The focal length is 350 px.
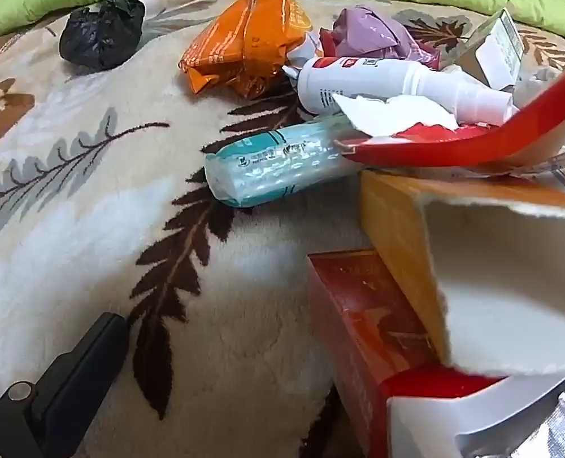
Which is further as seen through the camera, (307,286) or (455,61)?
(455,61)

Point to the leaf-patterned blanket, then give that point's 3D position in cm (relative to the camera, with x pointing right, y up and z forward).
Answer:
(14, 234), at (-13.3, -0.4, 13.5)

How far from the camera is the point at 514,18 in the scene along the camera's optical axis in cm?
30.5

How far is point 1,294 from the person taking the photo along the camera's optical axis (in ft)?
0.373

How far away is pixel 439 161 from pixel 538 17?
0.441 metres

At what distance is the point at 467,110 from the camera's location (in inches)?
4.64

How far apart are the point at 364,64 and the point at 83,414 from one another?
16.8cm

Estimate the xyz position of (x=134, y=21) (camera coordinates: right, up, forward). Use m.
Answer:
(-0.116, 0.162, 0.219)

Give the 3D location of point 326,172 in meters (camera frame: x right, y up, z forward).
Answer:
(0.014, 0.018, 0.109)

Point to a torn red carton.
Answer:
(476, 141)

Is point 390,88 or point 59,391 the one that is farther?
point 390,88

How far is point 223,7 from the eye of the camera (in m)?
0.304

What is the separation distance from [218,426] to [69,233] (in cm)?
10.3

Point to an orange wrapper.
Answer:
[248, 43]

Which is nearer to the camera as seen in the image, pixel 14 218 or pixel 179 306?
pixel 179 306

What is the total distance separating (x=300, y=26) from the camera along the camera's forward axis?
149 millimetres

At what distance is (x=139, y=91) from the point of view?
18.1 centimetres

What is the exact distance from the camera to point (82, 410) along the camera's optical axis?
0.074 meters

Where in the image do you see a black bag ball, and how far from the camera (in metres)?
(103, 32), 0.211 metres

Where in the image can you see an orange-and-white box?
(505, 257)

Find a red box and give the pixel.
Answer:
(369, 330)

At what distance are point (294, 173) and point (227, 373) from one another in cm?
6.5

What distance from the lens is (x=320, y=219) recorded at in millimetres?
134
